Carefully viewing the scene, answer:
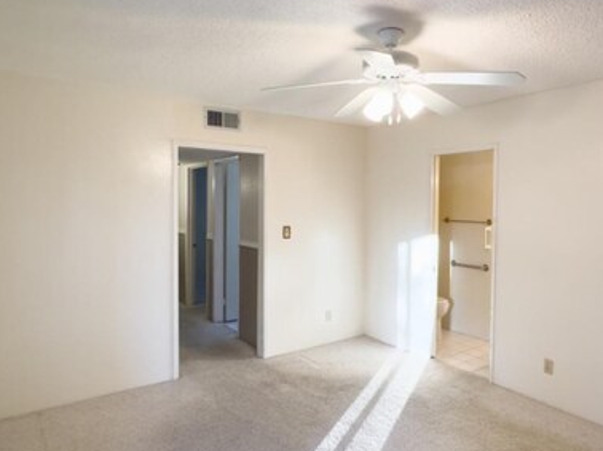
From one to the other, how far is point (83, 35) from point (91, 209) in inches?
56.5

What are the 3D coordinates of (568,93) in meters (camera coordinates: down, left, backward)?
(-0.94, -1.89, -3.10)

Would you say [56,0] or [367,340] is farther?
[367,340]

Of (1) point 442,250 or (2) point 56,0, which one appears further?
(1) point 442,250

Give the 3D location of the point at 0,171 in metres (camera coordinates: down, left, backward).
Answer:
(-0.36, 1.95, -3.51)

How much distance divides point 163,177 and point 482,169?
322cm

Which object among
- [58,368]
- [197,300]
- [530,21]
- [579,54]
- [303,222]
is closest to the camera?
[530,21]

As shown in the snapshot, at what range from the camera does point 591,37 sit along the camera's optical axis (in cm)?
224

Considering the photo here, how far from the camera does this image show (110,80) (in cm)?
367

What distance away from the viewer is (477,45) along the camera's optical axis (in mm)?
2448

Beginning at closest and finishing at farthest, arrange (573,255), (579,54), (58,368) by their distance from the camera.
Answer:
(579,54), (573,255), (58,368)

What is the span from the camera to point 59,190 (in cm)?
369

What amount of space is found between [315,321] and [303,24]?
3.19m

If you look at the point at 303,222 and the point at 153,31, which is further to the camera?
the point at 303,222

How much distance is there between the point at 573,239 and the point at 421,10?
2.01 m

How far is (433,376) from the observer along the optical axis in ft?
12.8

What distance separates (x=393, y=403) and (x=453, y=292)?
2304 millimetres

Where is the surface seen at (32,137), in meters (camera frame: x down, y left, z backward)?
(-0.60, 1.80, -3.60)

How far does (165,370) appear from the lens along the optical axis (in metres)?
4.13

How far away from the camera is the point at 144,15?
7.85 feet

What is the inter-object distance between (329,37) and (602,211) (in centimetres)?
211

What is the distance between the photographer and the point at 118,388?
3938mm

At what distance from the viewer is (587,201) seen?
3.00m
